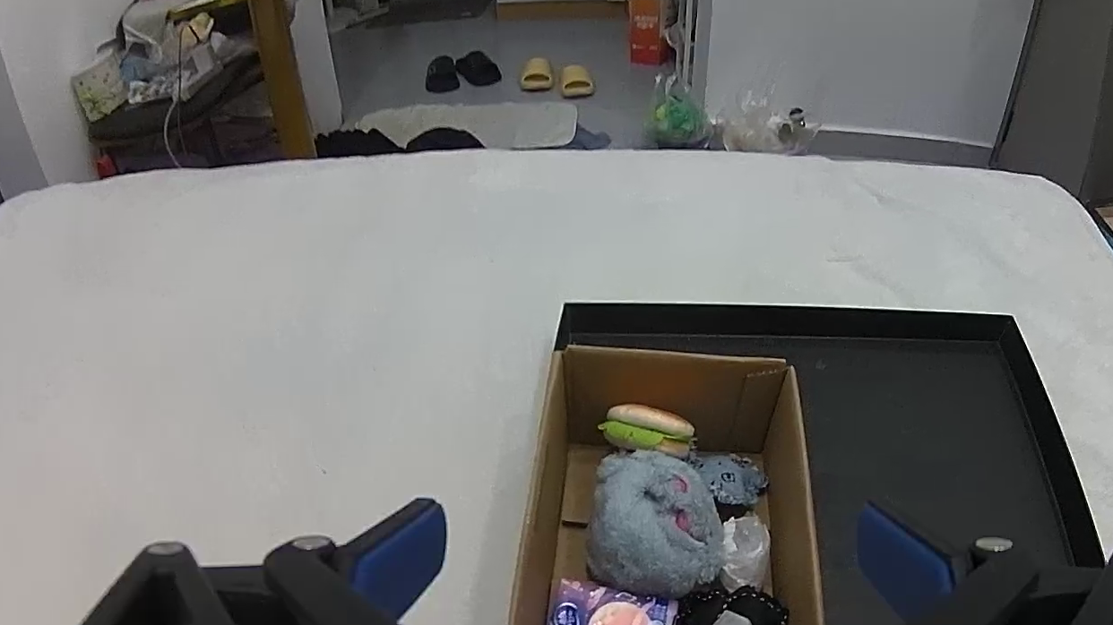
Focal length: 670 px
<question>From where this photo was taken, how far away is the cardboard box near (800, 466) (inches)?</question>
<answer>14.7 in</answer>
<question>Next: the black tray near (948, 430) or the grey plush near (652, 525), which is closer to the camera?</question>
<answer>The grey plush</answer>
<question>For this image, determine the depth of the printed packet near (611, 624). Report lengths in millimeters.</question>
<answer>358 mm</answer>
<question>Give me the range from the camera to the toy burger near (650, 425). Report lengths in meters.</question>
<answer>0.415 m</answer>
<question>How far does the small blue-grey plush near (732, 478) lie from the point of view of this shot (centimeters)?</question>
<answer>42.9 cm</answer>
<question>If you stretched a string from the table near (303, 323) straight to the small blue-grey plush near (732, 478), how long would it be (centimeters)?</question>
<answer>43.7 cm</answer>
